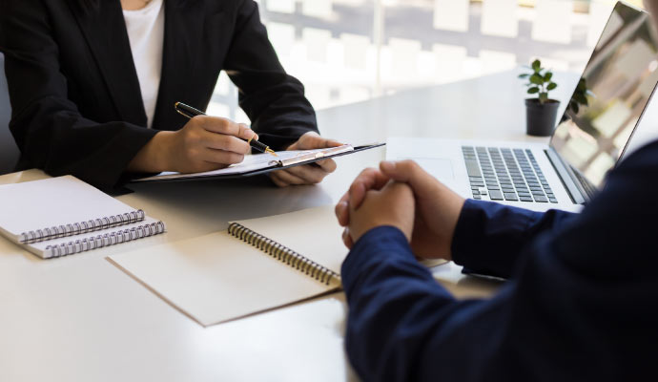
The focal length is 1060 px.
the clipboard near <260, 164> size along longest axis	0.3 m
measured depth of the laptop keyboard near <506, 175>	1.5 m
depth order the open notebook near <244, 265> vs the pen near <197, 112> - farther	the pen
